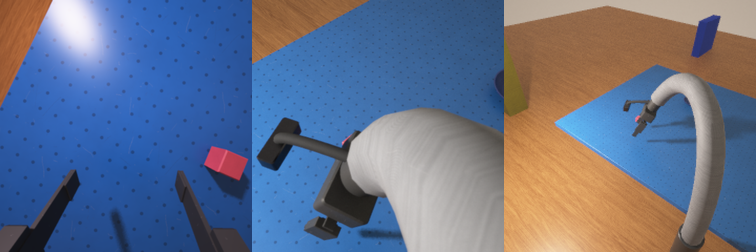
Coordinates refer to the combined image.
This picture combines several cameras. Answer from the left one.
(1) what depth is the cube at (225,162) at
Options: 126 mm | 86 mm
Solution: 126 mm
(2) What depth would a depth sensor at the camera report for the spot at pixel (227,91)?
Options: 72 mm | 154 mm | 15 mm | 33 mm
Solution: 154 mm
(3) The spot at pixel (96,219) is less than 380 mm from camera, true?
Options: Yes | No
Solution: Yes
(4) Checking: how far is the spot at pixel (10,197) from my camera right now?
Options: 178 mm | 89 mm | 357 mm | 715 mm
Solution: 178 mm
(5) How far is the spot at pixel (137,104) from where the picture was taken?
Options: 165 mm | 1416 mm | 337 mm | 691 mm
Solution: 165 mm
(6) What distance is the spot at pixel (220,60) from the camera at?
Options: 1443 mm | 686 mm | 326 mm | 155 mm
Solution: 155 mm
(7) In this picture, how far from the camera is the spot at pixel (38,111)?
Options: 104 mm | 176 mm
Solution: 176 mm
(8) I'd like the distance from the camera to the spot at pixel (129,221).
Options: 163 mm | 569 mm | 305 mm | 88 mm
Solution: 163 mm
